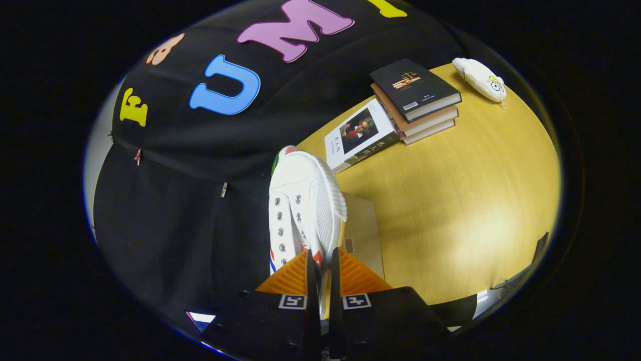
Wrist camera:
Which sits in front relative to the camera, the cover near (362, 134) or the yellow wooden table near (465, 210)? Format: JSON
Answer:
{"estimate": "yellow wooden table"}
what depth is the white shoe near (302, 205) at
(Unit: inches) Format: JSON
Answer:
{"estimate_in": 5.8}
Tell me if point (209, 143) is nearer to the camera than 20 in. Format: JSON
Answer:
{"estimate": false}
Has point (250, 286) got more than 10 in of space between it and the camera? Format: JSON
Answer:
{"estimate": true}
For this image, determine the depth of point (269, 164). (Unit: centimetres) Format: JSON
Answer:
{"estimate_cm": 102.8}
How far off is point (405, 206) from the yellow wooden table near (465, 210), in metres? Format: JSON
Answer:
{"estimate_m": 0.160}
